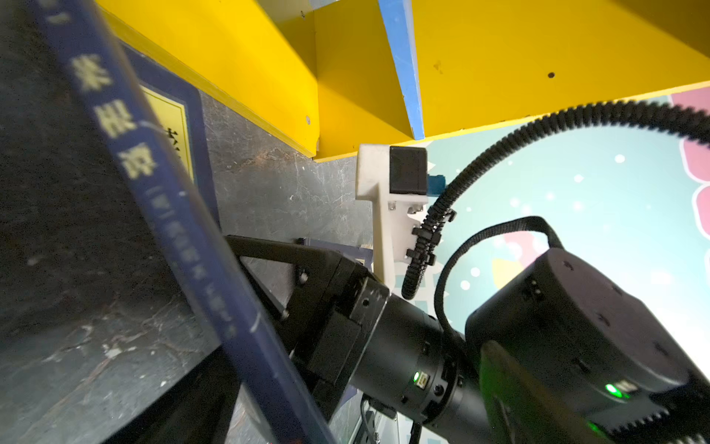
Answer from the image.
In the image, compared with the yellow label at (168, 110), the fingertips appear lower.
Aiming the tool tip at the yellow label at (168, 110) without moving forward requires 0.112 metres to the left and 0.074 metres up.
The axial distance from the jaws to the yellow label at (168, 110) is 0.099 metres.
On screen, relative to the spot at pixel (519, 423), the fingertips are higher.
